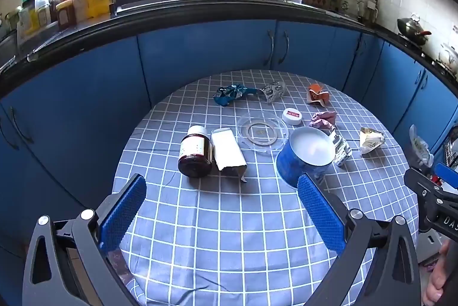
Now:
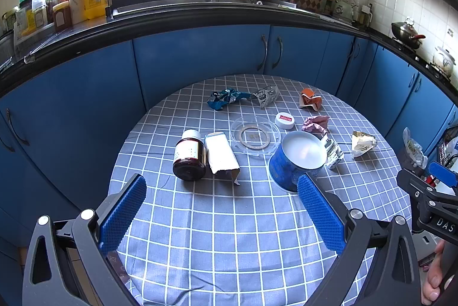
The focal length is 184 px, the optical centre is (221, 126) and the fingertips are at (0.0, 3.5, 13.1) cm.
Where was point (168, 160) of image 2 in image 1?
[173, 157]
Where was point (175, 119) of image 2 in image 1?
[181, 115]
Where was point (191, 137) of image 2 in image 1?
[197, 133]
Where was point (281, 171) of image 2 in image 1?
[289, 168]
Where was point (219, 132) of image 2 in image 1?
[225, 128]
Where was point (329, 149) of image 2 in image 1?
[337, 145]
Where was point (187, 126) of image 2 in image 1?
[193, 122]
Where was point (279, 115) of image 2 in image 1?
[287, 111]
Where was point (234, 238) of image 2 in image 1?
[240, 236]
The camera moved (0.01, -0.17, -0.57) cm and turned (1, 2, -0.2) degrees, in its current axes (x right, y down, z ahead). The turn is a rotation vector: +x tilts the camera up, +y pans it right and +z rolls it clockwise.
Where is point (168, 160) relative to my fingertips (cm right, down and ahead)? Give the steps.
Match in image 1: (173, 157)
Lens distortion: small
With the camera's turn undone = (173, 157) rotated by (-1, -2, 0.2) degrees = (166, 160)
Parallax in x = 166 − 168 = -2 px, too small to triangulate
Estimated depth ≈ 27.0 cm
Right of the camera ≈ -8.1 cm
Down from the camera ≈ 5.3 cm
From the fingertips = (right, down, depth) − fingertips = (-8.1, 5.3, 27.0) − (0.0, 3.5, 13.1) = (-8.1, 1.8, 13.9) cm
If I closed now, would that point be between the fingertips? no
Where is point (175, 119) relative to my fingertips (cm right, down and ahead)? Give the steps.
Match in image 1: (181, 115)
Lens distortion: small
With the camera's turn undone = (181, 115) rotated by (-1, -2, 0.2) degrees = (174, 118)
Parallax in x = 174 − 175 = -1 px, too small to triangulate
Estimated depth ≈ 34.0 cm
Right of the camera = (x − centre x) × depth / focal length = (175 − 221) × 34.0 / 184 = -8.5 cm
Down from the camera = (y − centre y) × depth / focal length = (119 − 126) × 34.0 / 184 = -1.3 cm
From the fingertips = (right, down, depth) − fingertips = (-8.5, -1.3, 34.0) − (0.0, 3.5, 13.1) = (-8.5, -4.8, 20.9) cm
If I closed now, would that point be between the fingertips? no
